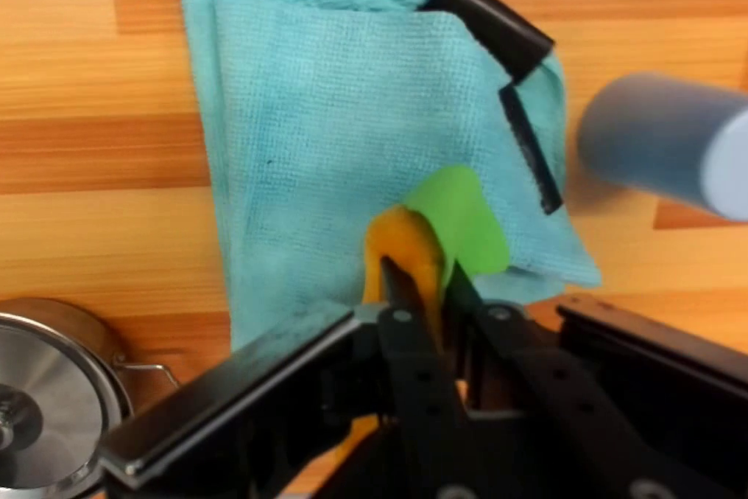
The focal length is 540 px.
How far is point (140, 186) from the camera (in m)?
0.225
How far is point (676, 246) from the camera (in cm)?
24.5
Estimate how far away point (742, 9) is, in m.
0.214
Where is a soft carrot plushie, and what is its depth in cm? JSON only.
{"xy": [406, 230], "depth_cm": 16.2}
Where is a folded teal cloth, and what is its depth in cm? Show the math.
Pixel: (335, 115)
Opposite edges: (208, 159), (505, 116)
Apparent size = √((505 − 208)² + (159 − 116)²) = 300 px
Actual size ≈ 11.8 cm
Depth = focal length × actual size ÷ apparent size = 540 × 11.8 ÷ 300 = 21.2 cm
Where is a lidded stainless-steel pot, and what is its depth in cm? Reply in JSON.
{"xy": [11, 380], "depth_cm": 21.8}
